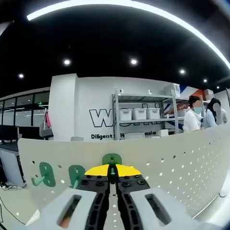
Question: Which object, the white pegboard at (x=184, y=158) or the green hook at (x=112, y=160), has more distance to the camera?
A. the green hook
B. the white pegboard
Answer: B

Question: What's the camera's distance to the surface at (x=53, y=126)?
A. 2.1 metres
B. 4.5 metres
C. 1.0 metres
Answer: A

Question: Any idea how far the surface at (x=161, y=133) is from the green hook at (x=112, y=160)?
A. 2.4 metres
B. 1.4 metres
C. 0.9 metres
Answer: A

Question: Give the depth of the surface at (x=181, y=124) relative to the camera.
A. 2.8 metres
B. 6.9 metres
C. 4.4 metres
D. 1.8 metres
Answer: A

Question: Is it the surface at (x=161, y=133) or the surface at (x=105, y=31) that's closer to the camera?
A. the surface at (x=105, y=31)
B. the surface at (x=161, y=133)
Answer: A

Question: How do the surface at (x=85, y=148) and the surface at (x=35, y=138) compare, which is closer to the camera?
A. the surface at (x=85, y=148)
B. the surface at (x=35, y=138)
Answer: A

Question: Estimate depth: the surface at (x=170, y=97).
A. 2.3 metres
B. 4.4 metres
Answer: A

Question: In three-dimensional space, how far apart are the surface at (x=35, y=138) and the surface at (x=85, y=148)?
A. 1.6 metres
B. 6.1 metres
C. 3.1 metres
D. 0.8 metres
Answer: C

